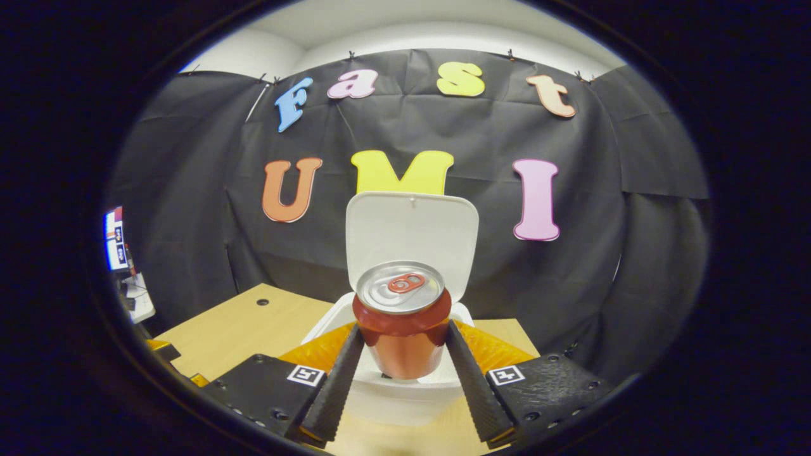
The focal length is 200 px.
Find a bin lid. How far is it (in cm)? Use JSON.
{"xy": [415, 227], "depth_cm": 28.2}
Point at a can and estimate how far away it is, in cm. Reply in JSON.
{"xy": [401, 304], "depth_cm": 10.2}
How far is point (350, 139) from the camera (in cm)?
64.5
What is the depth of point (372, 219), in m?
0.284
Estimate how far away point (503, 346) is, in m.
0.088
